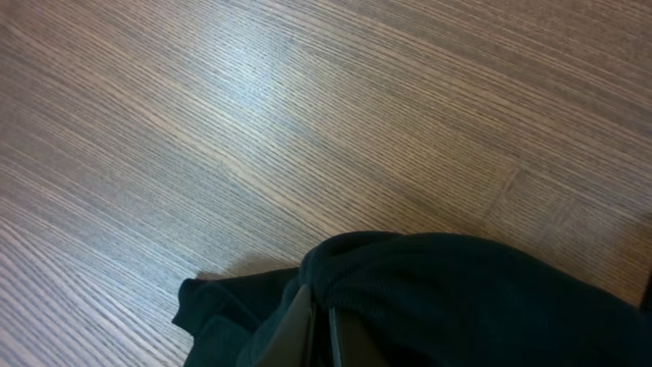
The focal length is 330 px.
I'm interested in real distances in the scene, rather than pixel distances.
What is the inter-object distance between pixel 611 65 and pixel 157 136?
0.288m

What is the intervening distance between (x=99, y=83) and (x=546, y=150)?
0.301 meters

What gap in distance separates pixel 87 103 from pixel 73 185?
0.060m

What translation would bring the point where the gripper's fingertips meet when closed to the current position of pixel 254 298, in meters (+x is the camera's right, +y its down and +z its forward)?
(-0.046, 0.039, 0.117)

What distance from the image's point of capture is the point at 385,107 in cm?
20.8

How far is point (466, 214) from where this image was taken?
0.661 feet

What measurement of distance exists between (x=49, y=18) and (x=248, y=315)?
0.844ft

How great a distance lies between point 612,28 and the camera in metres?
0.190

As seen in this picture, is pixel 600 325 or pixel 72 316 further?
pixel 72 316

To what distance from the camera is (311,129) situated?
21.4 centimetres

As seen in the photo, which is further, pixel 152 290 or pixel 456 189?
pixel 152 290

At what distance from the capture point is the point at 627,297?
0.623 ft

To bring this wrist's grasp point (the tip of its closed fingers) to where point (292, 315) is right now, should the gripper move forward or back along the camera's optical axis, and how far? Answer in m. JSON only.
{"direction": "back", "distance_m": 0.022}

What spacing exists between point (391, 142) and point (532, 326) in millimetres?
130

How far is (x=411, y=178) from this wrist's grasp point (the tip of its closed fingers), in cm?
12.8

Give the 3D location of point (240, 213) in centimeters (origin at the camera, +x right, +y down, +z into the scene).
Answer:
(-5.7, 1.9, 22.1)

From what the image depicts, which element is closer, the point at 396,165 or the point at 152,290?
the point at 396,165

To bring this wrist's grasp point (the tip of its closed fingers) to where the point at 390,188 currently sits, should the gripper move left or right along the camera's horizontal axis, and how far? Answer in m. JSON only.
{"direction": "right", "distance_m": 0.041}

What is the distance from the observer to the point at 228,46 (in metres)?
0.221

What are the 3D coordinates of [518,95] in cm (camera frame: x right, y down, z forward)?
(11.5, -5.4, 19.7)

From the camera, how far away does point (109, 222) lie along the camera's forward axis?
0.235m

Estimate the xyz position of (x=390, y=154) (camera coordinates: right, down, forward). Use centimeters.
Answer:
(4.0, -1.9, 20.7)

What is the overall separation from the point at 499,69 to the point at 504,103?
21mm

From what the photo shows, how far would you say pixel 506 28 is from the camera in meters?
0.197

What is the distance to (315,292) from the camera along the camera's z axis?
87 mm
